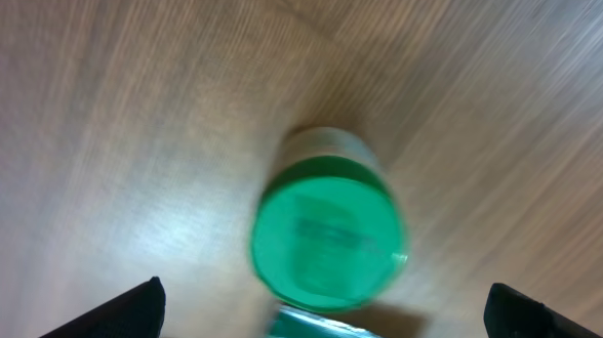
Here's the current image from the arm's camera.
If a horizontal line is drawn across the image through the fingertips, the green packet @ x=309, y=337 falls below it.
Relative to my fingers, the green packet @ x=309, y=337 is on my left.
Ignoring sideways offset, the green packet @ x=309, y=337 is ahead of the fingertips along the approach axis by 11.2 centimetres.
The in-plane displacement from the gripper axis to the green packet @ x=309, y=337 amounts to 1.3 centimetres left and 15.3 centimetres down.
